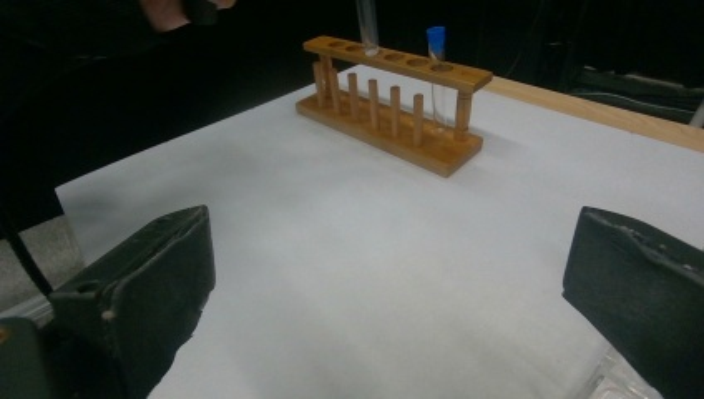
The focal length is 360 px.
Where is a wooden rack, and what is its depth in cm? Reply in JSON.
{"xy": [397, 130], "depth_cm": 38.9}
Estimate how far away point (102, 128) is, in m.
0.97
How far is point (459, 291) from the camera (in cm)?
25.7
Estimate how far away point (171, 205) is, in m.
0.36
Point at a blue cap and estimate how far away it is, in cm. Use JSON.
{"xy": [435, 32], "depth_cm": 33.1}
